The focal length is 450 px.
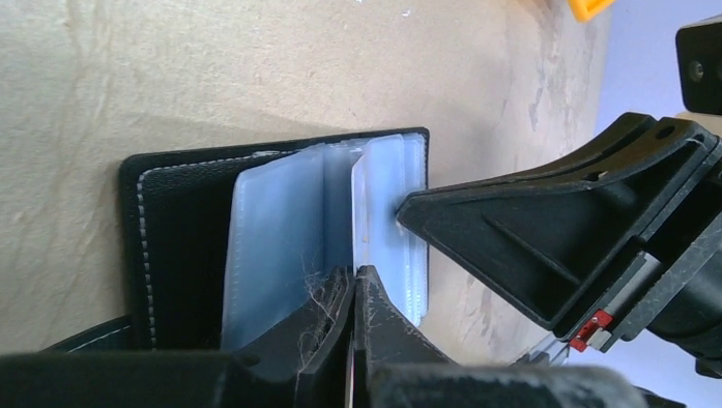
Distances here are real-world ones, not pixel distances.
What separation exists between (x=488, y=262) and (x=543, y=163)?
0.290m

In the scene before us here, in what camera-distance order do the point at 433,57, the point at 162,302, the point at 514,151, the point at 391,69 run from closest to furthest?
the point at 162,302 < the point at 391,69 < the point at 433,57 < the point at 514,151

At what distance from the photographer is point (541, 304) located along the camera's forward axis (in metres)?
0.188

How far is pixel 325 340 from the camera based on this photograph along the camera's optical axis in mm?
84

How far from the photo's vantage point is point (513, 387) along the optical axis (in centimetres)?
3.1

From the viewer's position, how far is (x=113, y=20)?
105mm

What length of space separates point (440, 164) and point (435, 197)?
70 mm

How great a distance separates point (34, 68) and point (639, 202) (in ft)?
0.646

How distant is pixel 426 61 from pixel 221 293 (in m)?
0.154

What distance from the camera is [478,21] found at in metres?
0.270

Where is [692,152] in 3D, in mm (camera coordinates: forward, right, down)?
(162, 126, -20)

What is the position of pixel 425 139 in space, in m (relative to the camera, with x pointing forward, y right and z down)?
(0.224, 0.033, -0.033)

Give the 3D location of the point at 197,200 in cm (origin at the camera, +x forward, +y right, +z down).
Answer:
(12.3, -4.4, -0.1)

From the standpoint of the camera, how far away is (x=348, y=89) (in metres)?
0.178

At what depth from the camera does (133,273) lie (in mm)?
112

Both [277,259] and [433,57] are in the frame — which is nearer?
[277,259]

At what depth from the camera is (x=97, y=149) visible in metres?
0.106

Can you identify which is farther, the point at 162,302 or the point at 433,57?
the point at 433,57

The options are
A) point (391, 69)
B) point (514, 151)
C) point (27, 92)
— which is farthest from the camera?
point (514, 151)

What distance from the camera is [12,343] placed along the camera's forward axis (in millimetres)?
98

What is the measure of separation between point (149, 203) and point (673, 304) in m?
0.201

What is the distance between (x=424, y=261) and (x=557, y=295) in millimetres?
66

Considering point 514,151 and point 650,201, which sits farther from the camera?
point 514,151
